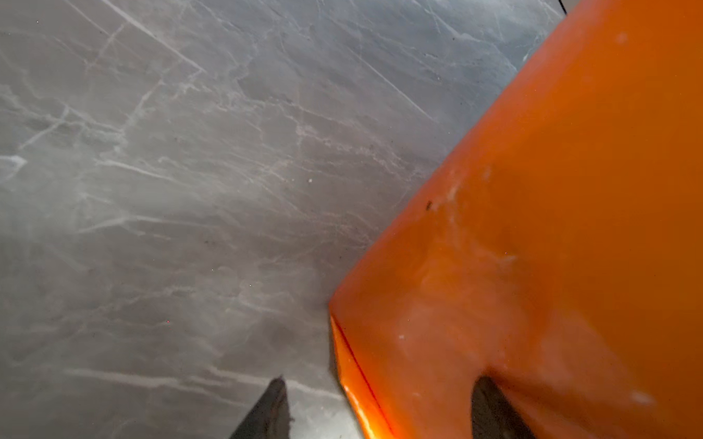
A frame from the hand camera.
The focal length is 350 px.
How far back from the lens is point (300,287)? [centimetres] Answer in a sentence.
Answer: Point (300,287) appears at a camera distance of 15.4 cm.
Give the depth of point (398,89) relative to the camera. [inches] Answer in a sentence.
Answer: Seen from the camera, point (398,89) lies at a depth of 8.0 in.
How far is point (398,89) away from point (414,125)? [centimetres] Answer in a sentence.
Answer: The distance of point (398,89) from point (414,125) is about 2.2 cm.
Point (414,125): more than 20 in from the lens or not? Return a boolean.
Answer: false
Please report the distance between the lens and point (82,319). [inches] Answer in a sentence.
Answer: The depth of point (82,319) is 4.9 in.
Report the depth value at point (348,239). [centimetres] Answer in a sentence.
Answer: Along the camera's viewing axis, point (348,239) is 16.8 cm out.
